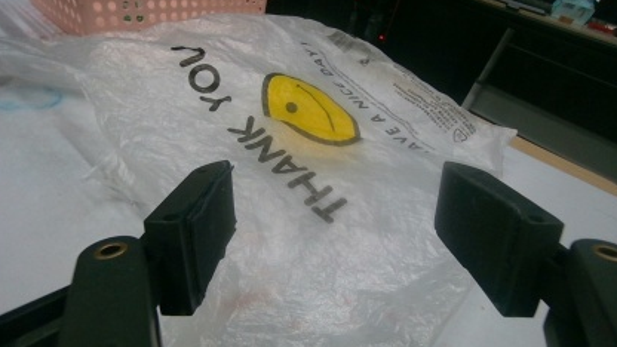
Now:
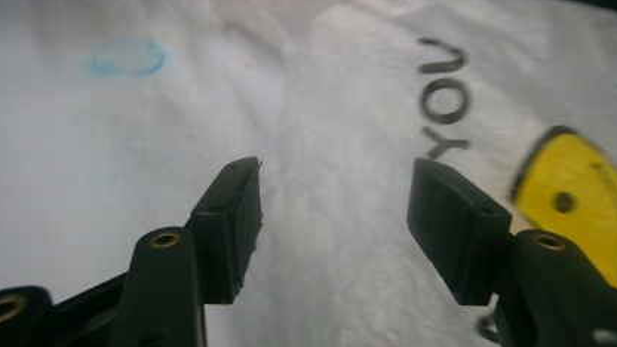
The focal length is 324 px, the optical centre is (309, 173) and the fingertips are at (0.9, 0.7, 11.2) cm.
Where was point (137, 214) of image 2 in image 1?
[52, 189]
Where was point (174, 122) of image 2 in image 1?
[77, 134]
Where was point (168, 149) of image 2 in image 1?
[74, 150]
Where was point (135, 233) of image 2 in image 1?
[52, 200]
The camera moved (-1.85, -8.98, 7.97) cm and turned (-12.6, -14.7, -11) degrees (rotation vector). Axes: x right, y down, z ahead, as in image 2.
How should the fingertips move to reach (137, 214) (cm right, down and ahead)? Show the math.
In image 1: (52, 189)
Lens distortion: small
With the camera's turn undone = (52, 189) rotated by (12.6, 14.7, 11) degrees = (169, 84)
Parallax in y = 84 - 214 = -130 px
Pixels from centre = 84 - 173 = -89 px
Depth = (focal length * move down - pixels from centre * move ahead) / parallax = (324 * (-8.98) - (-89) * 7.97) / (-130) = (-2909.52 - (-709.33)) / (-130) = -2200.19 / (-130) = 16.9 cm
Right of the camera = (x - centre x) * depth / focal length = (137 - 309) * 16.9 / 324 = -9.0 cm
Down from the camera = (y - centre y) * depth / focal length = (214 - 173) * 16.9 / 324 = 2.1 cm
From the fingertips = (right, down, depth) - fingertips = (-9.0, 2.1, 16.9) - (0.9, 0.7, 11.2) = (-9.9, 1.4, 5.7) cm
Between the fingers? no
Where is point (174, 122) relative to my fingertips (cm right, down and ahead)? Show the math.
In image 1: (77, 134)
Lens distortion: small
With the camera's turn undone = (77, 134) rotated by (12.6, 14.7, 11) degrees = (192, 35)
Parallax in y = 35 - 122 = -87 px
Pixels from centre = 35 - 173 = -138 px
Depth = (focal length * move down - pixels from centre * move ahead) / parallax = (324 * (-8.98) - (-138) * 7.97) / (-87) = (-2909.52 - (-1099.86)) / (-87) = -1809.66 / (-87) = 20.8 cm
Right of the camera = (x - centre x) * depth / focal length = (174 - 309) * 20.8 / 324 = -8.7 cm
Down from the camera = (y - centre y) * depth / focal length = (122 - 173) * 20.8 / 324 = -3.3 cm
From the fingertips = (right, down, depth) - fingertips = (-8.7, -3.3, 20.8) - (0.9, 0.7, 11.2) = (-9.6, -4.0, 9.6) cm
Between the fingers? no
